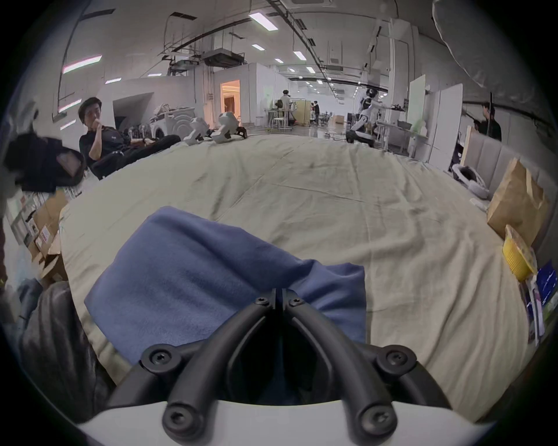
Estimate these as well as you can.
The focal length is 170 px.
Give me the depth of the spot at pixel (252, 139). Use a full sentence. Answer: In camera coordinates, the spot at pixel (252, 139) has a depth of 0.80 m.
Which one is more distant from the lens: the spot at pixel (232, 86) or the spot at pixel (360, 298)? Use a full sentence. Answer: Of the spot at pixel (232, 86) and the spot at pixel (360, 298), the one sitting further away is the spot at pixel (232, 86).
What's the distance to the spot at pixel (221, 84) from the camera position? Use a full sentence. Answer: From the viewpoint of this photo, the spot at pixel (221, 84) is 5.24 m away.
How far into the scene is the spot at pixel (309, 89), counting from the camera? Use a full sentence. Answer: The camera is separated from the spot at pixel (309, 89) by 5.06 m.
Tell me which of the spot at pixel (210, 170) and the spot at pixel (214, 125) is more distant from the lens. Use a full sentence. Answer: Of the two, the spot at pixel (210, 170) and the spot at pixel (214, 125), the farther is the spot at pixel (214, 125).
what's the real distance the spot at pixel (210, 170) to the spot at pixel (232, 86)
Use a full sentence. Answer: The estimated distance from the spot at pixel (232, 86) to the spot at pixel (210, 170) is 7.78 m.
